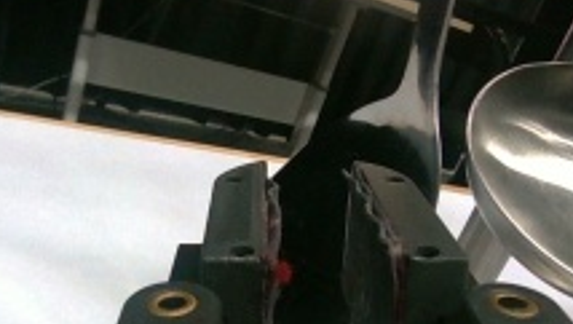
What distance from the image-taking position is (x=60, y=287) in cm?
23.1

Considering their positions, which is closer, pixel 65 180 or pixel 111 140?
pixel 65 180

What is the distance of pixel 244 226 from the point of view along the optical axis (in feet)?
0.290

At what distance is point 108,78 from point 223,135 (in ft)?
1.657

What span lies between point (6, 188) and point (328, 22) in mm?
1750

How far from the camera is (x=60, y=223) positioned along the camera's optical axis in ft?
0.896

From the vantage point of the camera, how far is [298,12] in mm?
1907

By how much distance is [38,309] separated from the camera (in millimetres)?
215

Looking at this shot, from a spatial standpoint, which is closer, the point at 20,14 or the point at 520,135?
the point at 520,135

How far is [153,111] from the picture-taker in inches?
76.23

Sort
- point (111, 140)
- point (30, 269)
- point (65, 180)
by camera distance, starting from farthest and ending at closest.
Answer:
point (111, 140)
point (65, 180)
point (30, 269)

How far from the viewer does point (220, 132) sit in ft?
6.604

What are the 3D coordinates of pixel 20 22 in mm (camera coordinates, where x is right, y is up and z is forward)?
(-852, 444, 1833)

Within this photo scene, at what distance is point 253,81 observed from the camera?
1.762m

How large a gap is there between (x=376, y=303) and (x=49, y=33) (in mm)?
2003

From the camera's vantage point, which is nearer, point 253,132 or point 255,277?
point 255,277

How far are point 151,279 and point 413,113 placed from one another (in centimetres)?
17.2

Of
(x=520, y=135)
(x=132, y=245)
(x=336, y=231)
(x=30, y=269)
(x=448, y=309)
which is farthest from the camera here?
(x=132, y=245)

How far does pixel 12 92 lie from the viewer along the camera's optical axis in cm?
190.2

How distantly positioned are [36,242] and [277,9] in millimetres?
1716

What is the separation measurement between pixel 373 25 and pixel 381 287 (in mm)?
2081

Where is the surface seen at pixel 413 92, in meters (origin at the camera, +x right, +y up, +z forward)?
(0.027, 0.015, 0.126)

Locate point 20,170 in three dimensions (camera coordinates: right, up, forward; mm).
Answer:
(-143, -4, 304)
